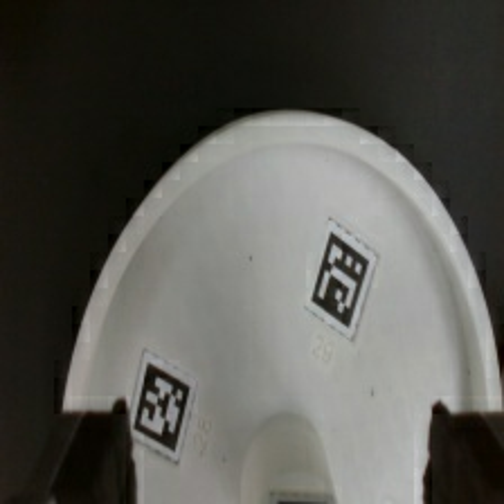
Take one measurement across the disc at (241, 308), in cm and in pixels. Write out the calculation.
Actual span ≈ 17.0 cm
Endpoints: (88, 308), (484, 308)
Span in the image = 484 - 88 = 396 px
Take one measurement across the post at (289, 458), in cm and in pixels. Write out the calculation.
Actual span ≈ 3.8 cm
Endpoints: (244, 458), (325, 458)
Span in the image = 325 - 244 = 81 px
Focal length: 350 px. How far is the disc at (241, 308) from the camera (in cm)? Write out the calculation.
Distance from the camera = focal length · actual span / span in the image = 350 · 17.0 / 396 = 15.0 cm
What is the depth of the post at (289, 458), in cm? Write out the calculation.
Distance from the camera = focal length · actual span / span in the image = 350 · 3.8 / 81 = 16.4 cm
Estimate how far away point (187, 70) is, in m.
0.147
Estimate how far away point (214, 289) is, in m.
0.159
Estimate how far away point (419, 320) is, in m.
0.167
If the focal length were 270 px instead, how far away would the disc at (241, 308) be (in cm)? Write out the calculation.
Distance from the camera = focal length · actual span / span in the image = 270 · 17.0 / 396 = 11.6 cm
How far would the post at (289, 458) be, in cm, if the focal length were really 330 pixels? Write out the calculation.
Distance from the camera = focal length · actual span / span in the image = 330 · 3.8 / 81 = 15.5 cm
